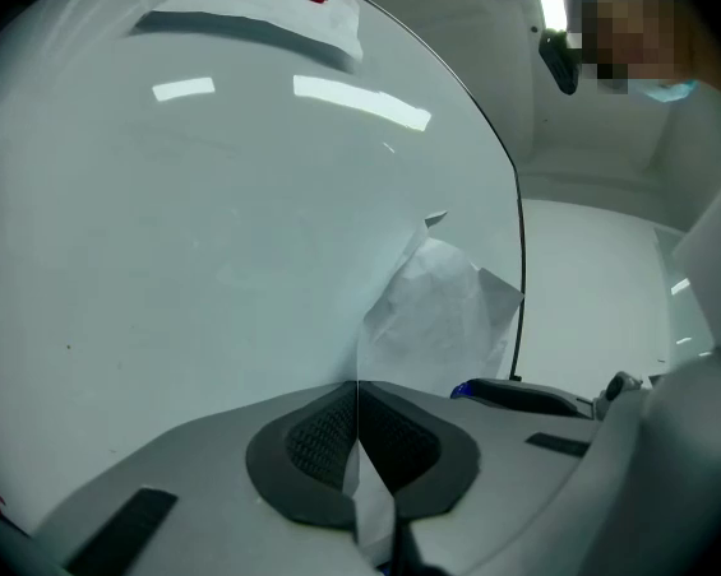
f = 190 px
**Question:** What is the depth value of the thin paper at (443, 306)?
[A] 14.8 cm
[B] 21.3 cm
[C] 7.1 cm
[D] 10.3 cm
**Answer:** [A] 14.8 cm

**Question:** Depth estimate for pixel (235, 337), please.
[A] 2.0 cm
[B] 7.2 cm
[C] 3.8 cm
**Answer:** [B] 7.2 cm

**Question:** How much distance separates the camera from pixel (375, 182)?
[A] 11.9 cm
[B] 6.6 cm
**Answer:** [A] 11.9 cm

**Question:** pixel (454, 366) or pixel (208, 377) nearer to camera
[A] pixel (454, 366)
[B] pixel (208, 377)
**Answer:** [B] pixel (208, 377)

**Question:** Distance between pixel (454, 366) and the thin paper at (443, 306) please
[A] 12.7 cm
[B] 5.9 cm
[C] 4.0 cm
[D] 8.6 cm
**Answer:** [B] 5.9 cm

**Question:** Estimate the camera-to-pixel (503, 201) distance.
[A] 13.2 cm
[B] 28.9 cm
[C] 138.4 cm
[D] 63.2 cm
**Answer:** [B] 28.9 cm

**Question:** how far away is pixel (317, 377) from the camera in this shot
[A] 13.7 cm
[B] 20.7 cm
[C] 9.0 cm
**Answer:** [C] 9.0 cm

